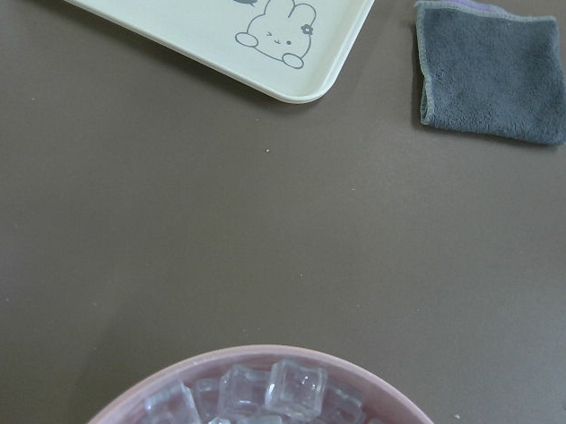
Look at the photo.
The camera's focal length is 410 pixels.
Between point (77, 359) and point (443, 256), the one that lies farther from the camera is point (443, 256).
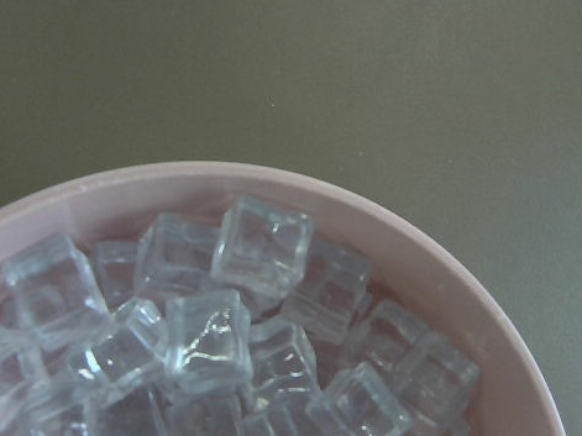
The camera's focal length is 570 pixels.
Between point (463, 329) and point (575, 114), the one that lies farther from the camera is point (575, 114).
